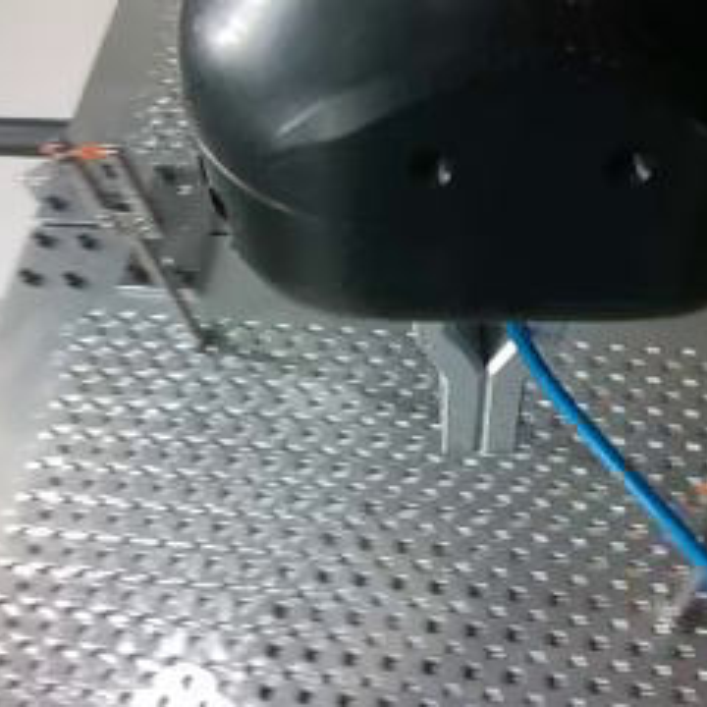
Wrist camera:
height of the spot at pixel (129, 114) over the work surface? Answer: 0.7 in
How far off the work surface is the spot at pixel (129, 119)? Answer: 0.7 in
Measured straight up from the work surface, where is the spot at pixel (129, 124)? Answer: 0.7 in
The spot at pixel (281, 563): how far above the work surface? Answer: 0.0 in
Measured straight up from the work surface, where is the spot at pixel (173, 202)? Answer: 0.6 in
